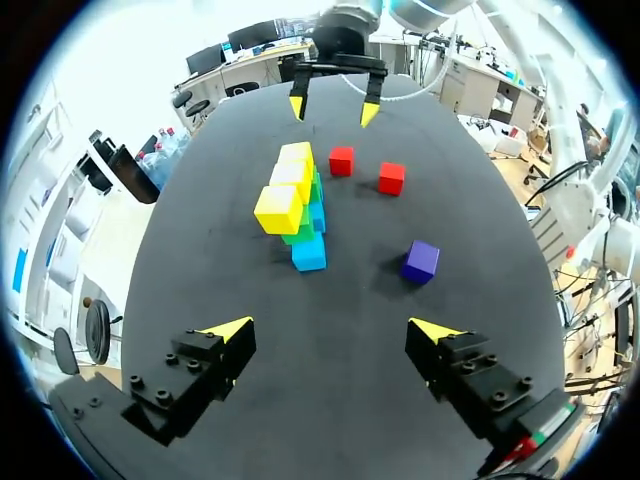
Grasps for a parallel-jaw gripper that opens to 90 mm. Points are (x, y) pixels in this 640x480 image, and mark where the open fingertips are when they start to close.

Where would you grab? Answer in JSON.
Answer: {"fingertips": [[394, 257], [439, 274]]}

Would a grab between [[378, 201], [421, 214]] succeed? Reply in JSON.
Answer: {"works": false, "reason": "misses"}

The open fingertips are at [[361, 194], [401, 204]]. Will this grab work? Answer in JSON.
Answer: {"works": false, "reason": "misses"}

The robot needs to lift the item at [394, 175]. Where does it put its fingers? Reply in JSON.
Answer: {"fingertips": [[372, 179], [409, 188]]}

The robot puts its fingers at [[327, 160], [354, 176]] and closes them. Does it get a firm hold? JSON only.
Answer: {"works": true}

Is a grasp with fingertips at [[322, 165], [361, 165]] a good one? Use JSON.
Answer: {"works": true}

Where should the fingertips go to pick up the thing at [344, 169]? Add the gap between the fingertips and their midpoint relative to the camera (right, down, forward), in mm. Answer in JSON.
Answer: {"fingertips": [[325, 163], [360, 167]], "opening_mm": 52, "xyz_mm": [19, -116, 294]}

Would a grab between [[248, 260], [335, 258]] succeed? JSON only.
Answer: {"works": false, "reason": "misses"}

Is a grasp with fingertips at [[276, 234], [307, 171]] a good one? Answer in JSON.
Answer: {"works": false, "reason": "too_narrow"}

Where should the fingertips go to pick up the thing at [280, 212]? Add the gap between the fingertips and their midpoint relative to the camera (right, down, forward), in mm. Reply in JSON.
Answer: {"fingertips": [[254, 205], [336, 192]], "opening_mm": 83, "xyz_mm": [-35, -45, 200]}

